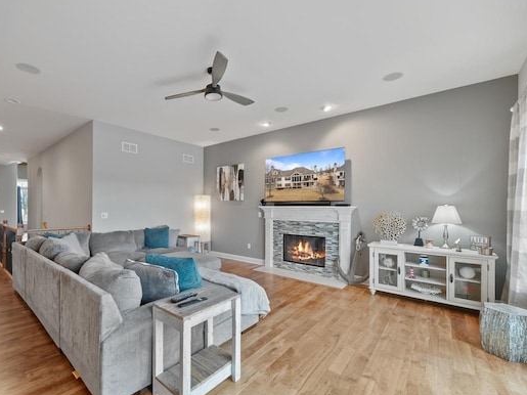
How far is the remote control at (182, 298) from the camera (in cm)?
187.5
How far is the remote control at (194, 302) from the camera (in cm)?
178.2
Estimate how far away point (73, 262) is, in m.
2.498
